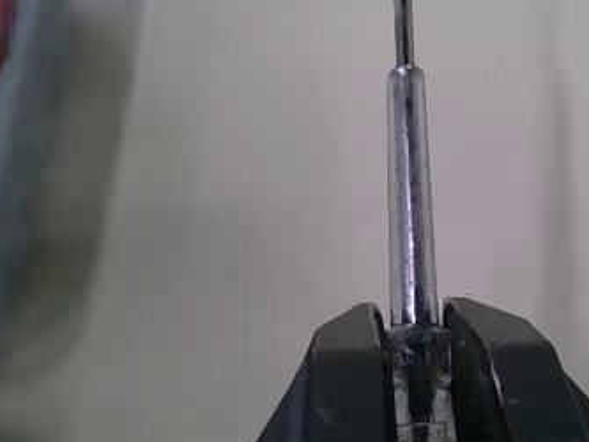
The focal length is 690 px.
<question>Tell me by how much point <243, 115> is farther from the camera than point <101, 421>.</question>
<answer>24 millimeters</answer>
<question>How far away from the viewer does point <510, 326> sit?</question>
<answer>83 millimeters</answer>
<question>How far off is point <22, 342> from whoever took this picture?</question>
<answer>146 millimeters</answer>
